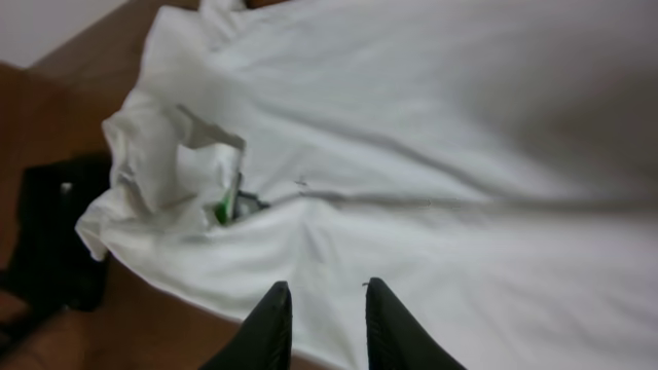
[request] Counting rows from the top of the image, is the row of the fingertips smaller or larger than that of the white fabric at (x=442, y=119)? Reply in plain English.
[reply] The row number is larger for the fingertips.
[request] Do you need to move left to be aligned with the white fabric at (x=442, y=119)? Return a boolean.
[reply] False
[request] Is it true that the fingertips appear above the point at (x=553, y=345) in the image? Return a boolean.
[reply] True.
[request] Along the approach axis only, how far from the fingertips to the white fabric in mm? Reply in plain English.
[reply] About 169 mm along the axis.
